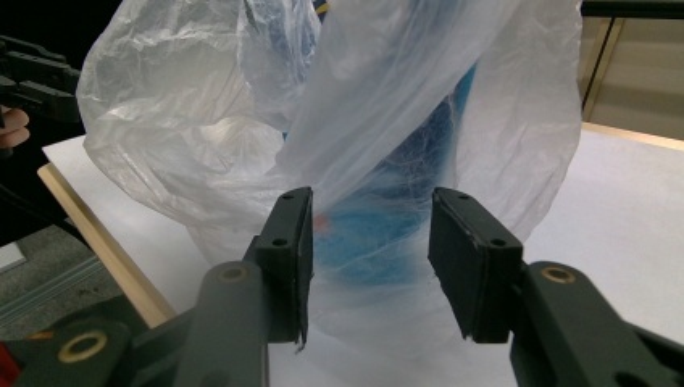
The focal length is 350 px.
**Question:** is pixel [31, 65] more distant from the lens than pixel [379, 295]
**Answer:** yes

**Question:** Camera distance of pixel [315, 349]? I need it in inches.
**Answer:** 9.1 in

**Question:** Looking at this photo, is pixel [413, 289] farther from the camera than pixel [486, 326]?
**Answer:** yes

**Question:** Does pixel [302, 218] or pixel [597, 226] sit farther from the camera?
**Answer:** pixel [597, 226]

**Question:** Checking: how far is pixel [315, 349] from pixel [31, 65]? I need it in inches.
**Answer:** 13.4 in

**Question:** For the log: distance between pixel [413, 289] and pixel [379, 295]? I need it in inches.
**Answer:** 1.0 in

